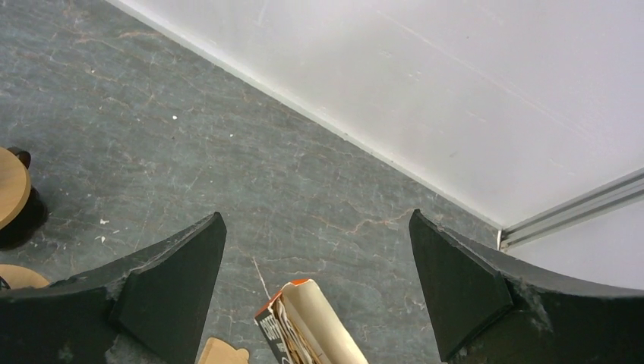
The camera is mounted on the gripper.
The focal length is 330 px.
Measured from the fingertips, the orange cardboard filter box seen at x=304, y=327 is 249 millimetres away.
